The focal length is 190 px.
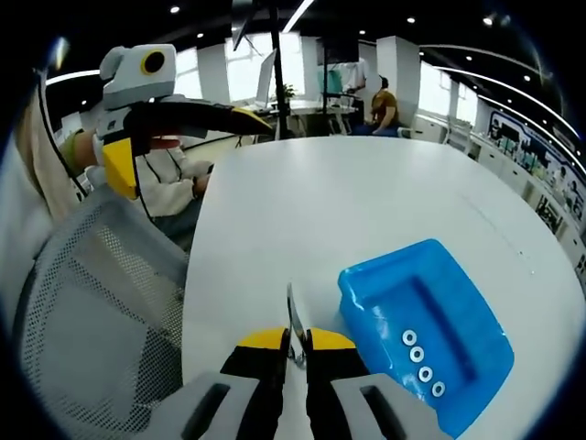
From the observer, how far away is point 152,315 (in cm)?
15.9

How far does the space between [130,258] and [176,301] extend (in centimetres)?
7.9

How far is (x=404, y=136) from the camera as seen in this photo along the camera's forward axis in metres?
1.623

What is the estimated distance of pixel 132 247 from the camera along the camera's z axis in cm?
16.5

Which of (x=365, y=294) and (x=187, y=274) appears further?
(x=187, y=274)

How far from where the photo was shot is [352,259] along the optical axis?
0.223 meters

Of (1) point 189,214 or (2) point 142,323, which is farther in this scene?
(1) point 189,214

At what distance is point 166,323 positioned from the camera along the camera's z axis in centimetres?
17.0

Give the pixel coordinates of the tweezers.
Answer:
[291,313]

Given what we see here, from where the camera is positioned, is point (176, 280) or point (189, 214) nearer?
point (176, 280)

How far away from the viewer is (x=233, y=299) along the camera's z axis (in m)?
0.190

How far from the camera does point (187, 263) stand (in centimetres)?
23.7

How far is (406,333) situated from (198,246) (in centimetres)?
27.8

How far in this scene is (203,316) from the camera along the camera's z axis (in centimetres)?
17.3

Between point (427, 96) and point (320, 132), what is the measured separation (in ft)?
11.402

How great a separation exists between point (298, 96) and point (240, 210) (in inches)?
162.77

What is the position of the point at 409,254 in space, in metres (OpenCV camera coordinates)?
(0.109, 0.019, 0.161)

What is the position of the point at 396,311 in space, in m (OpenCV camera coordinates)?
(0.102, 0.077, 0.164)
